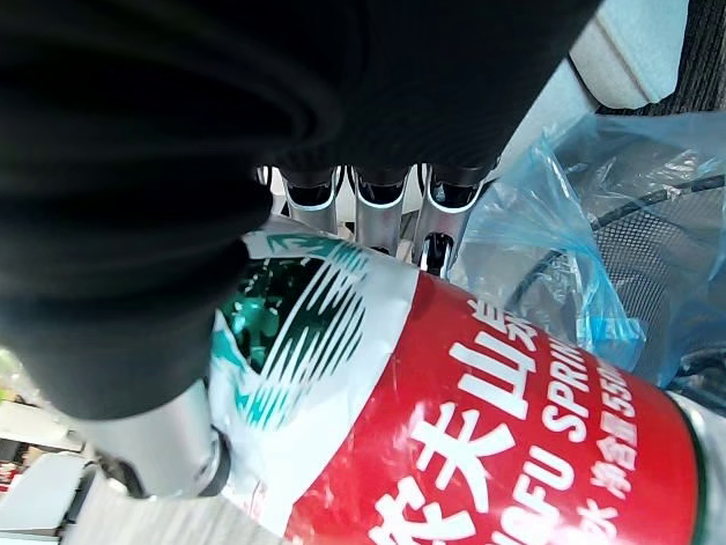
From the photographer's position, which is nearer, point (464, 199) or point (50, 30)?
point (50, 30)

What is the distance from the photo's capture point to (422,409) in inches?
2.86

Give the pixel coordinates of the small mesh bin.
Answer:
(673, 269)

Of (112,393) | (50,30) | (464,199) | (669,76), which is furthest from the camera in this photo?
(669,76)

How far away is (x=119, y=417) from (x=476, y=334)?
0.074 m

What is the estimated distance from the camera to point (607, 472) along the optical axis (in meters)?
0.070

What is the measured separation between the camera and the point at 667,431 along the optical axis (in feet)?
0.256

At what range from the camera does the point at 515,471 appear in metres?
0.068

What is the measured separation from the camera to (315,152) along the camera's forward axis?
0.066 m

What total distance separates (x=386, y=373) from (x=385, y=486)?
2.2cm

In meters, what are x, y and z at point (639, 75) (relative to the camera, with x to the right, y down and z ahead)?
(0.268, -0.190, 0.350)

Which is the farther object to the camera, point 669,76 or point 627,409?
point 669,76

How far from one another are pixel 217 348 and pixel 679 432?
10.5 cm

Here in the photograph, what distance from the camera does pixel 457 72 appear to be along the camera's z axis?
5.4cm

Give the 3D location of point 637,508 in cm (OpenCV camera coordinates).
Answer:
(5.5, 4.7, 6.8)

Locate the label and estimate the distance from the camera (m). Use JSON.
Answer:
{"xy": [493, 458], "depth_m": 0.069}

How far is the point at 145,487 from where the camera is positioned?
6.5 cm

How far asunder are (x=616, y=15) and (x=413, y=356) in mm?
400

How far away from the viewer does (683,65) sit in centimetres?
41.8
